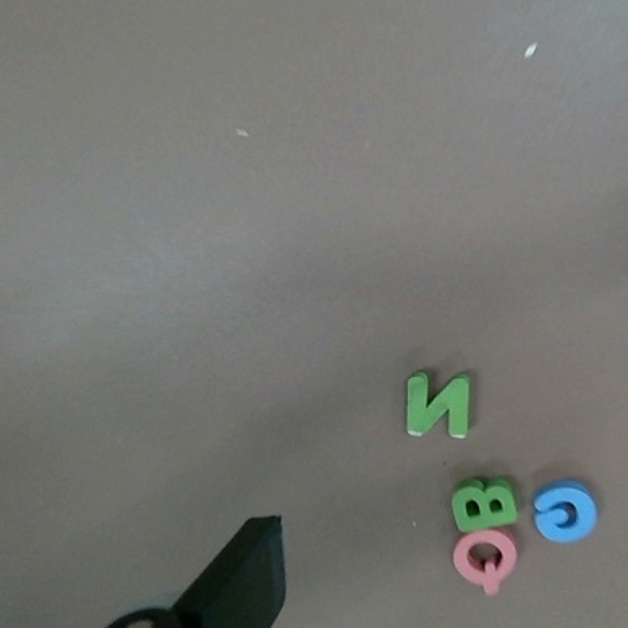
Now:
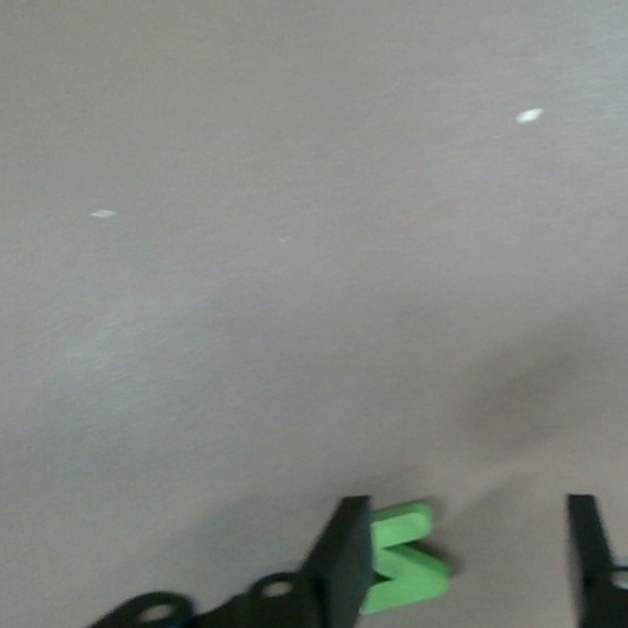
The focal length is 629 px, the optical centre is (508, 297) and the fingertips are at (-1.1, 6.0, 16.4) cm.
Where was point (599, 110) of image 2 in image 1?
[578, 44]
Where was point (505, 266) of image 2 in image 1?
[517, 158]
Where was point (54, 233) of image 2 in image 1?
[207, 148]
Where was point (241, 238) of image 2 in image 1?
[335, 147]
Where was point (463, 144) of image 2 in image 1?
[486, 72]
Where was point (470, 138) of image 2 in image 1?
[490, 67]
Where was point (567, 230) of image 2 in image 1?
[558, 130]
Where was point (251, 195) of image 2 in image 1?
[341, 115]
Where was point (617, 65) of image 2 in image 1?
[590, 11]
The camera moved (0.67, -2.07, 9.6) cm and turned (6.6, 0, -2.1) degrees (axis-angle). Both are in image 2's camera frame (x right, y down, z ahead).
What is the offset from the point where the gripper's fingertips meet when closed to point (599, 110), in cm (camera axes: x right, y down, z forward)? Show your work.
Same point in image 1: (578, 44)
Lens distortion: small
Without the rotation = (578, 44) rotated by (-6.6, 0, 2.1) degrees = (583, 127)
Shift in y = 127 - 110 = 17 px
Pixels from centre = 127 - 297 = -170 px
Depth = (focal length * move down - pixels from centre * move ahead) / shift = (629 * (-2.07) - (-170) * 9.6) / 17 = (-1302.03 - (-1632)) / 17 = 329.97 / 17 = 19.4 cm
Right of the camera = (x - centre x) * depth / focal length = (599 - 508) * 19.4 / 629 = 2.8 cm
Down from the camera = (y - centre y) * depth / focal length = (110 - 297) * 19.4 / 629 = -5.8 cm
From the fingertips = (right, down, depth) - fingertips = (2.8, -5.8, 19.4) - (-1.1, 6.0, 16.4) = (3.9, -11.8, 3.0) cm
If I closed now, would that point be between the fingertips? no
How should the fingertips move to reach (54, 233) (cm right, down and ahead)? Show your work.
Same point in image 1: (207, 148)
Lens distortion: small
Without the rotation = (207, 148) rotated by (-6.6, 0, 2.1) degrees = (218, 212)
Shift in x = 218 - 54 = 164 px
Pixels from centre = 218 - 508 = -290 px
Depth = (focal length * move right - pixels from centre * move ahead) / shift = (629 * 0.67 - (-290) * 9.6) / 164 = (421.43 - (-2784)) / 164 = 3205.43 / 164 = 19.5 cm
Right of the camera ≈ -14.3 cm
Down from the camera ≈ -2.0 cm
From the fingertips = (right, down, depth) - fingertips = (-14.3, -2.0, 19.5) - (-1.1, 6.0, 16.4) = (-13.2, -8.0, 3.1) cm
If I closed now, would that point be between the fingertips? no
